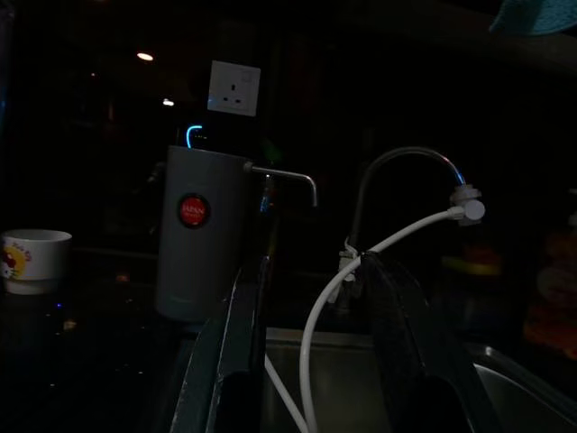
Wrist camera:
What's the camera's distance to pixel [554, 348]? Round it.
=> approx. 0.58 m
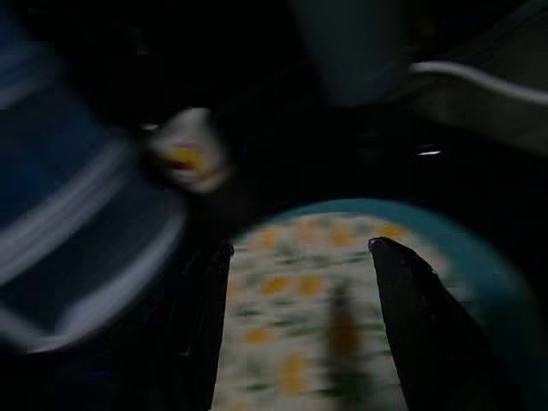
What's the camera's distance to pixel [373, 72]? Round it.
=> approx. 0.42 m
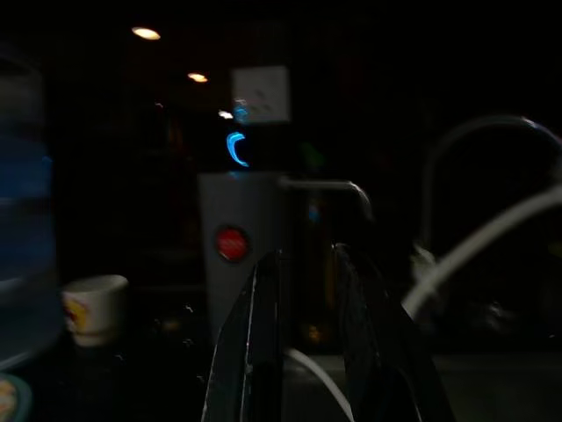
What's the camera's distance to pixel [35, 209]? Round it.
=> approx. 0.49 m
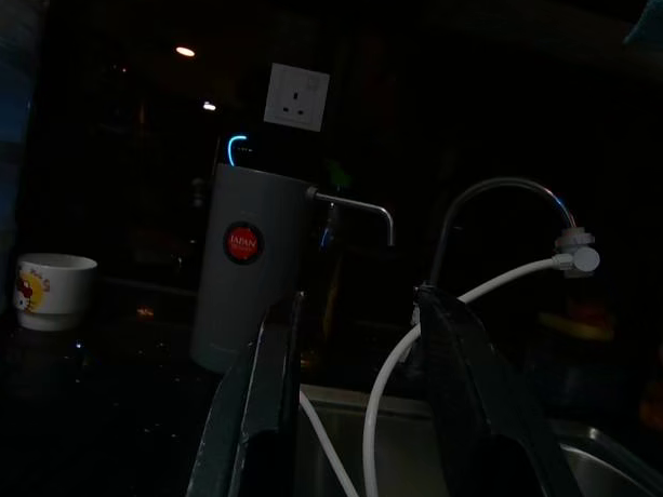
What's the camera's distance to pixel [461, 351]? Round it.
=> approx. 0.08 m
